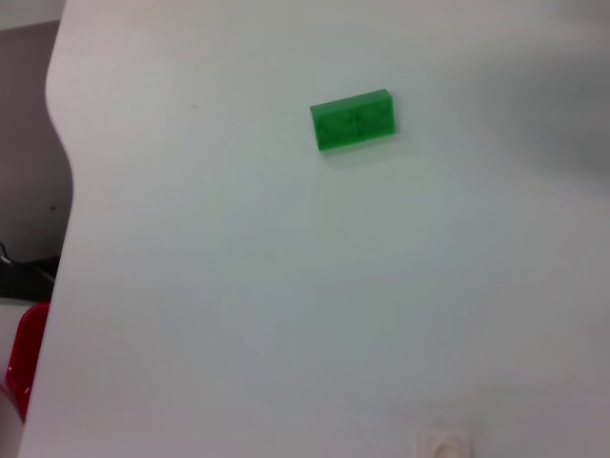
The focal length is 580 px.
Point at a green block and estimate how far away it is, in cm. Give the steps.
Position in the image: (355, 119)
Endpoints: (316, 128), (393, 110)
Apparent size = √((393 - 316)² + (128 - 110)²) = 79 px
True size ≈ 3.0 cm
Distance = focal length × true size / apparent size = 580 × 3.0 / 79 = 22.0 cm
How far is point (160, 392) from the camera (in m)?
0.201
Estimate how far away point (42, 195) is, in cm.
76.1
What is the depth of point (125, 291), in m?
0.215
